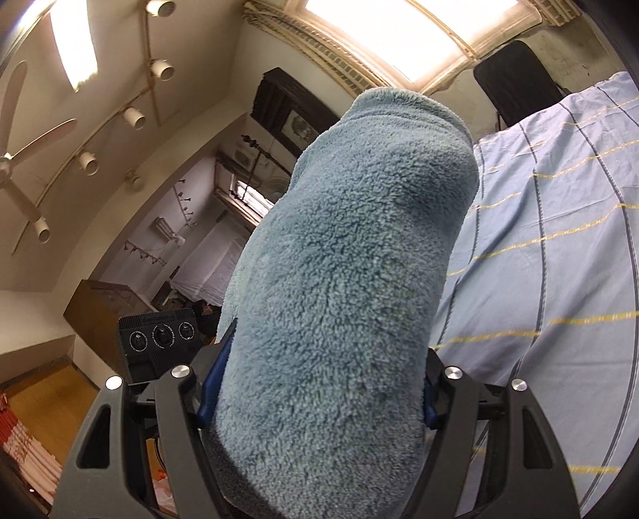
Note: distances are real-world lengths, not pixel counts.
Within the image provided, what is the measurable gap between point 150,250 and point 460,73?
443.0 centimetres

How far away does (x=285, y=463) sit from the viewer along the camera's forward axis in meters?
0.059

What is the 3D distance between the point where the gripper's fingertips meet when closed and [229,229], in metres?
5.164

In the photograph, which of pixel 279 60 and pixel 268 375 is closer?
pixel 268 375

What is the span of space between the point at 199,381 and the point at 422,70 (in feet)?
5.703

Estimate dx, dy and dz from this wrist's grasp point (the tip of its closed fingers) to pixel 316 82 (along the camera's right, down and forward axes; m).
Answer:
(-0.005, -1.403, 1.378)

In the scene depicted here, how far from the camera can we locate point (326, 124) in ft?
5.485

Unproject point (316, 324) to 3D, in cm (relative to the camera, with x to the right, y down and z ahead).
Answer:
(0.0, 2.1, 7.9)

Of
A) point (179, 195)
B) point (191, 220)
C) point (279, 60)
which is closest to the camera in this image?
point (279, 60)

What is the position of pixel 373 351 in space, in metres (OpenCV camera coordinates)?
(0.017, 0.028, 0.072)

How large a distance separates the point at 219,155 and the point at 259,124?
1449 millimetres

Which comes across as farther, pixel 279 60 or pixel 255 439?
pixel 279 60

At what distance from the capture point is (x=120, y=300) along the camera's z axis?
6.441 feet

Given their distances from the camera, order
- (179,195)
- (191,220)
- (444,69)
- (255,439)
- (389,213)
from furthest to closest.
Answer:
(191,220) → (179,195) → (444,69) → (389,213) → (255,439)

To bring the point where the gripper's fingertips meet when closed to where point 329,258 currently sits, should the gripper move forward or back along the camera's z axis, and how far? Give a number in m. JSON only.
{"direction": "back", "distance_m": 0.042}

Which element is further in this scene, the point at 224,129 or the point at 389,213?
the point at 224,129

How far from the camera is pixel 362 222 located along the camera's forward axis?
0.090 metres

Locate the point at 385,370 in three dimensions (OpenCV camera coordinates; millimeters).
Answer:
(21, 34, 70)

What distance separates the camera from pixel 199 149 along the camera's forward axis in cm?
200.6

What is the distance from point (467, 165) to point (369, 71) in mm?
1538

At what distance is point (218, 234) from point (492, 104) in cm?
499.2

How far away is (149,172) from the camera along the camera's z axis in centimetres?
175.9

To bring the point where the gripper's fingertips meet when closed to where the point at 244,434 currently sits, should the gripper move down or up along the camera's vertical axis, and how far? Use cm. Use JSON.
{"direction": "down", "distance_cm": 2.3}

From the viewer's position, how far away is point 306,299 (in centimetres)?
8.4

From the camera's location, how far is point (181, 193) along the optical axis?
127.18 inches

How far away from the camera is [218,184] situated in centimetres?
433.7

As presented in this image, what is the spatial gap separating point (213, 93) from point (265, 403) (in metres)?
2.722
